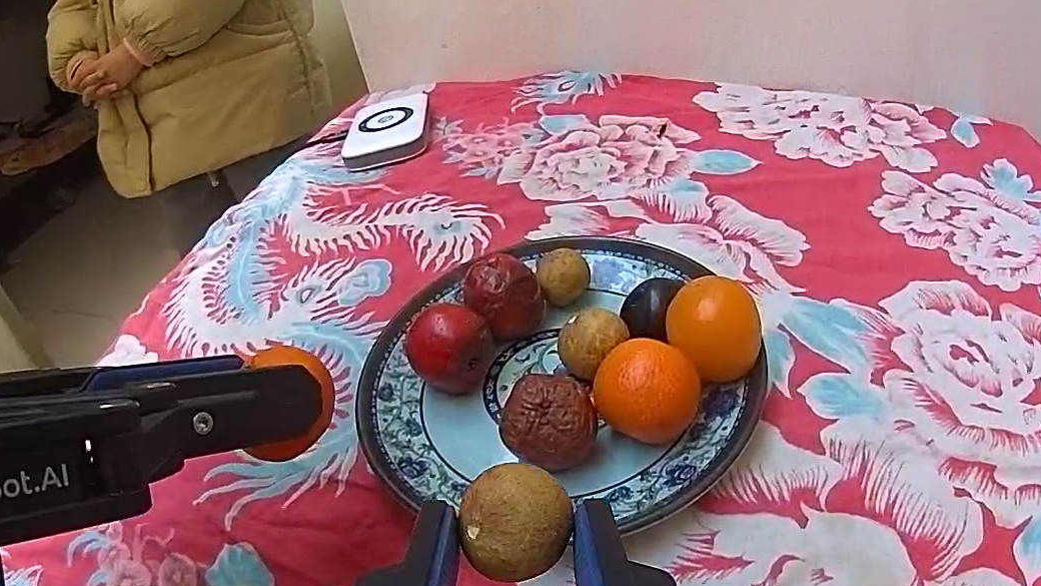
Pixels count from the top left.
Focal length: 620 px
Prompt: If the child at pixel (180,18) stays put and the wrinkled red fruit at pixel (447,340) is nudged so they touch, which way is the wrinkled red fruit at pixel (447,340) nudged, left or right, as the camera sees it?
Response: left

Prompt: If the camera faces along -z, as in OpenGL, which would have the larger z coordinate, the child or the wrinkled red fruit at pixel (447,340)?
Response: the wrinkled red fruit

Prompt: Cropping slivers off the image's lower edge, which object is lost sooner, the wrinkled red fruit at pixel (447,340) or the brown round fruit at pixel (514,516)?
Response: the brown round fruit

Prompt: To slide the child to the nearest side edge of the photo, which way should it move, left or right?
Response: left

